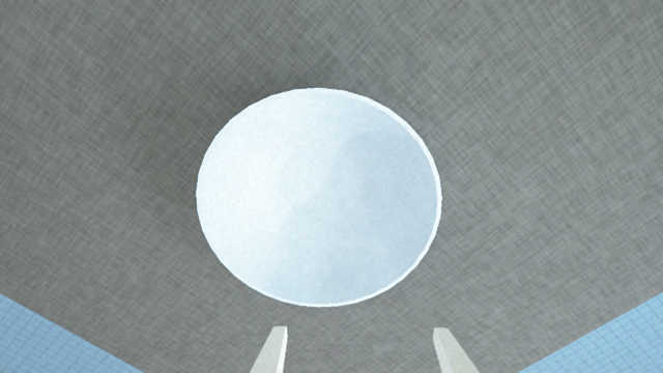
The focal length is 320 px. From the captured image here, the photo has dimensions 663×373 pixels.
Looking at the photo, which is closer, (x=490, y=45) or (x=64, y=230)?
(x=490, y=45)

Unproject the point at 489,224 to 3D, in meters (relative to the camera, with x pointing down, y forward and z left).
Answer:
(0.037, 0.314, -0.155)

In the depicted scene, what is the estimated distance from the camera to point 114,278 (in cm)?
34.4

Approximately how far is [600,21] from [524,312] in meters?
0.290

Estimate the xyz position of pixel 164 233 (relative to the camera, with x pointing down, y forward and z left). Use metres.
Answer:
(0.047, 0.321, 0.168)

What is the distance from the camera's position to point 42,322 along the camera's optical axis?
155.7cm

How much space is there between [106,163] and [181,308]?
17.6cm

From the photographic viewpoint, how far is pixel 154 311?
36.3cm

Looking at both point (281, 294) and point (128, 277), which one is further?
point (128, 277)

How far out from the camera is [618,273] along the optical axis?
13.22 inches

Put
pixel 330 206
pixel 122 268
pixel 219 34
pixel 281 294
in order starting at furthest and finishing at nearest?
1. pixel 122 268
2. pixel 330 206
3. pixel 281 294
4. pixel 219 34

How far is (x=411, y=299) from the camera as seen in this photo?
0.353 meters

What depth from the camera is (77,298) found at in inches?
14.03

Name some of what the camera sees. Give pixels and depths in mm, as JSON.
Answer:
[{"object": "bowl", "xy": [318, 197], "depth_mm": 299}]

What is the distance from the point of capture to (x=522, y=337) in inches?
14.72

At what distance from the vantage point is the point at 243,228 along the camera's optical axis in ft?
0.928

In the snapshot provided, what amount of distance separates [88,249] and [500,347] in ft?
1.547

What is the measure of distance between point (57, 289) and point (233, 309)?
0.192 metres
